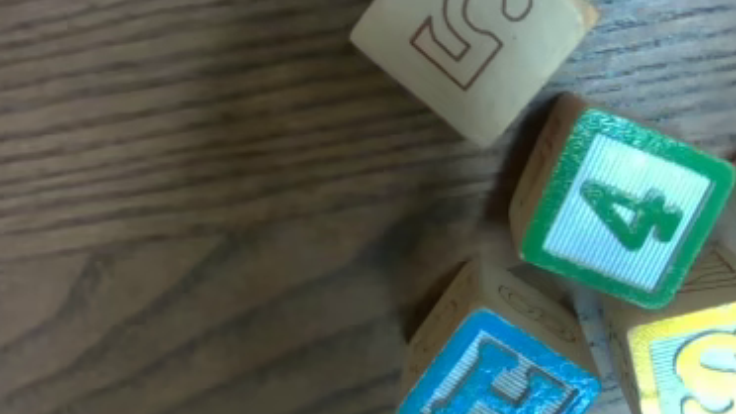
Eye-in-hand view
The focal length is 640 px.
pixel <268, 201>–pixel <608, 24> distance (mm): 83
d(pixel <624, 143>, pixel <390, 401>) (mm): 88
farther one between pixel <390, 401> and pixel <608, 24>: pixel <390, 401>
